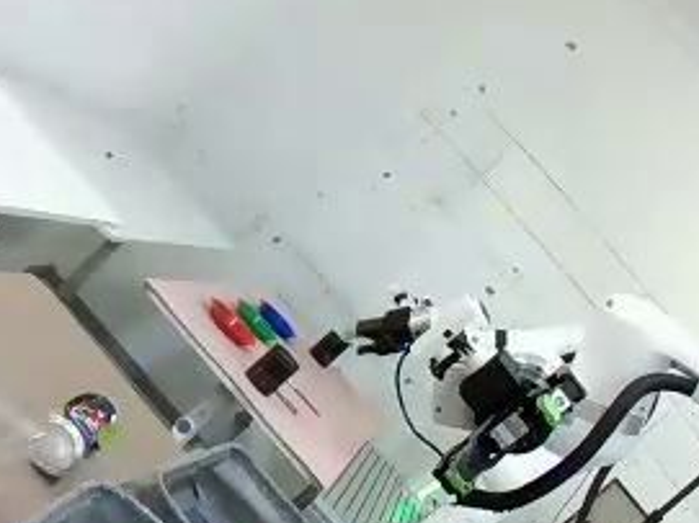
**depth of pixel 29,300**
about 41.9 in

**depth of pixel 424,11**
about 139.8 in

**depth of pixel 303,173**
about 142.5 in

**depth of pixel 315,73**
about 141.9 in

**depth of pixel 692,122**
about 134.4 in

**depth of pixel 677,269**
about 135.4 in

